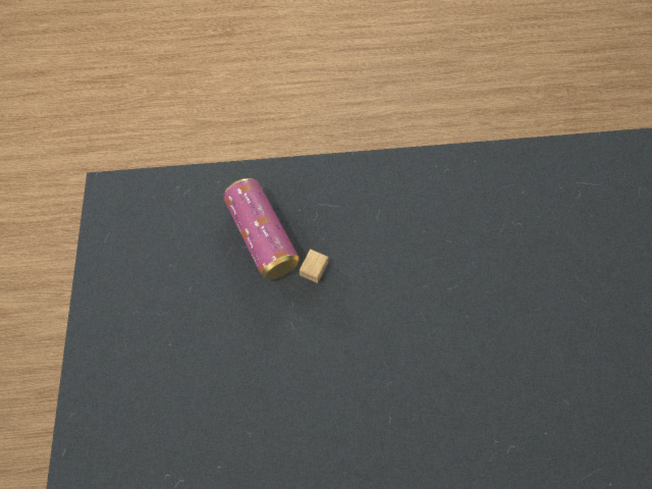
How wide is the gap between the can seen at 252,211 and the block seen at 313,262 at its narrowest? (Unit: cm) 0.6 centimetres.
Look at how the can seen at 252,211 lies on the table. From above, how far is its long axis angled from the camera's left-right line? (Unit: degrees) 62°.
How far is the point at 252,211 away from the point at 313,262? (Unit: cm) 10.3 centimetres.
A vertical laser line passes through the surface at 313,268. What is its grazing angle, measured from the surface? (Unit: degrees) 89°.
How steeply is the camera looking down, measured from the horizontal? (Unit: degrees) 66°.
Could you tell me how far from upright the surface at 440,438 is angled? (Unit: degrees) 90°.
